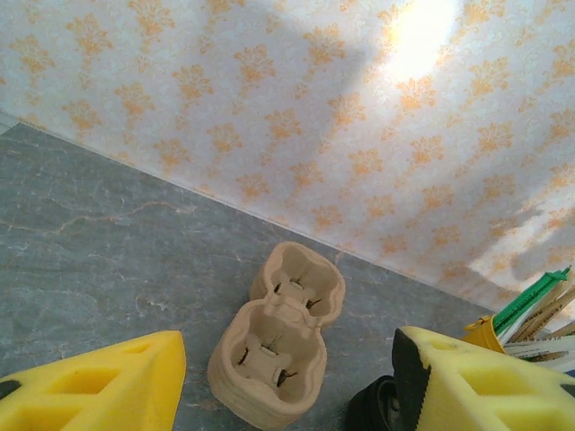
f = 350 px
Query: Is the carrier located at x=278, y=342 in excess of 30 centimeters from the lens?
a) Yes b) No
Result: a
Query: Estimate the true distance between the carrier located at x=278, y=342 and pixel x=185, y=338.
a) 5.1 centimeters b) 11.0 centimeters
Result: b
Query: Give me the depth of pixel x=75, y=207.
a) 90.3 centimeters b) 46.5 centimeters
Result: b
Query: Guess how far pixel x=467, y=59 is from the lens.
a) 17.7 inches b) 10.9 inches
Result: a
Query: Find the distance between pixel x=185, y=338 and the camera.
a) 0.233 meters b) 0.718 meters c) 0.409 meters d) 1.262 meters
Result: c
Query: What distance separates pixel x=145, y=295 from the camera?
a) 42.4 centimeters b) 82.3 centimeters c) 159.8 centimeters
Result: a
